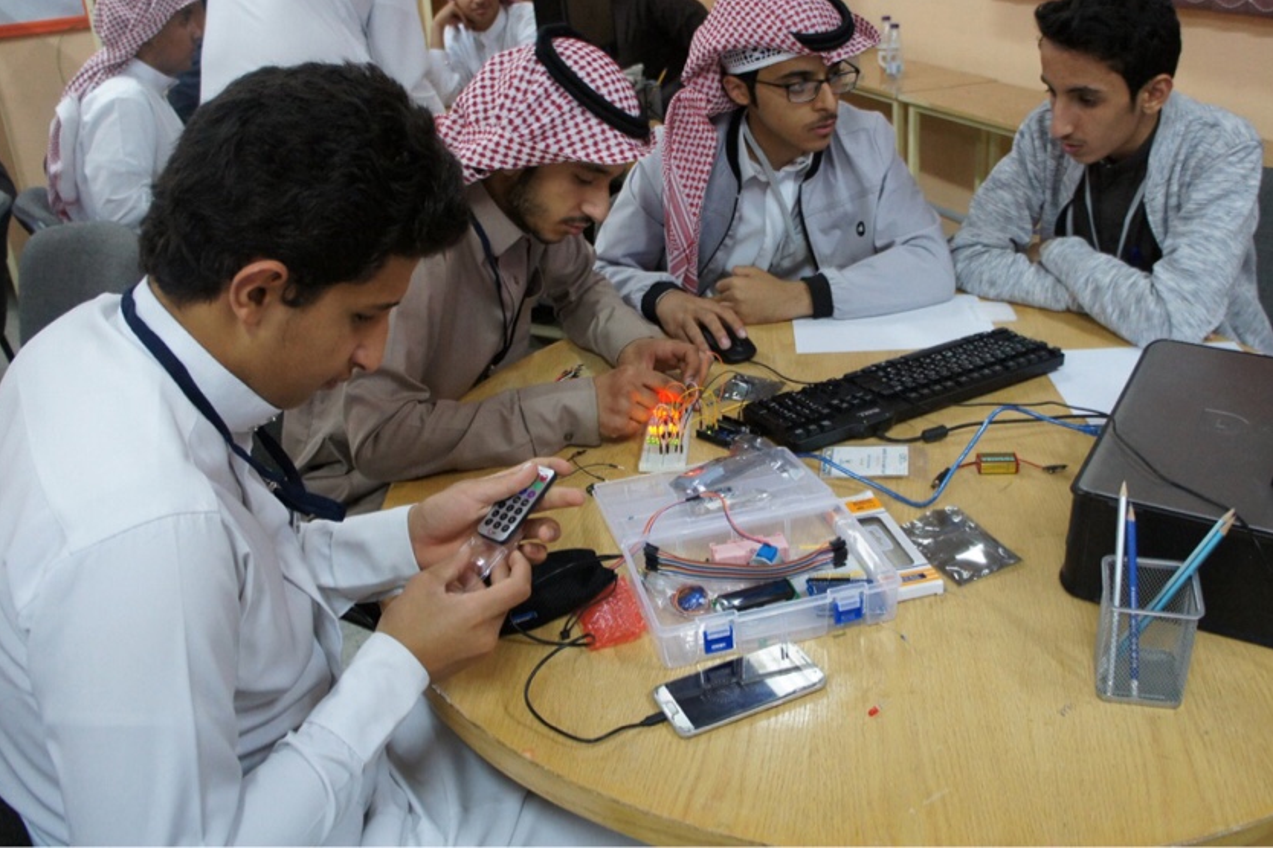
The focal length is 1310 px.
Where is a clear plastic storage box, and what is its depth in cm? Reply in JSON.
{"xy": [713, 537], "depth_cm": 121.1}
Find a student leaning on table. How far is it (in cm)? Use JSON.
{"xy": [493, 290], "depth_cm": 162.4}
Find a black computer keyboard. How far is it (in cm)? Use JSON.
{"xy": [901, 389], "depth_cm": 146.4}
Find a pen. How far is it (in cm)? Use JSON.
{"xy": [1118, 575], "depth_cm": 105.4}
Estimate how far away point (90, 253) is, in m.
1.97
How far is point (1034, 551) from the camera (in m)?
1.21
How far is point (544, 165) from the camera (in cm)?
157.2
